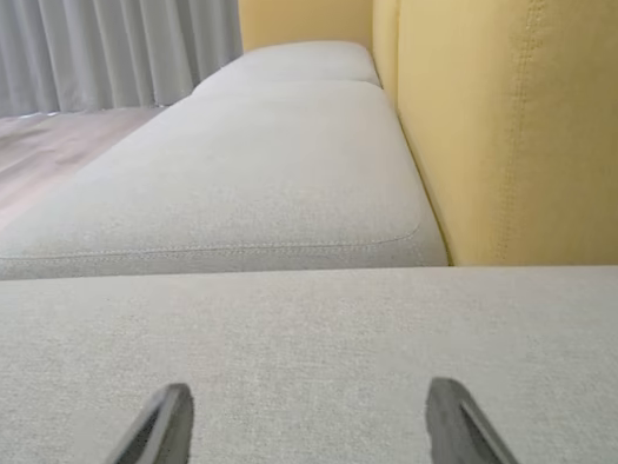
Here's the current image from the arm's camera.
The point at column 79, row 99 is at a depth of 155.6 in.
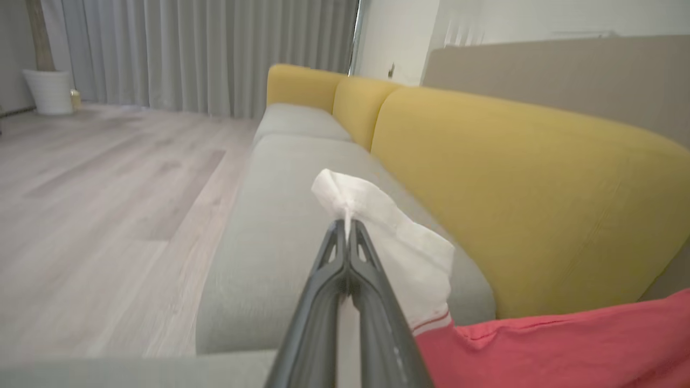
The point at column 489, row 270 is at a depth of 23.6 in.
